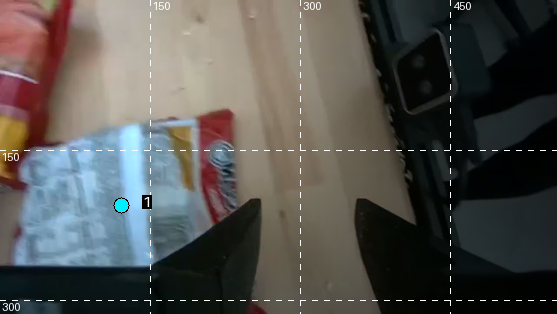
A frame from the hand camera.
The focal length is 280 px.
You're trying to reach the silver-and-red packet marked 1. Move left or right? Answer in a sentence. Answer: From the hand's current position, the silver-and-red packet marked 1 is to the left.
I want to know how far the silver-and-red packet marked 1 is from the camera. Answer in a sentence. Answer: The distance between the lens and the silver-and-red packet marked 1 is 0.139 meters.
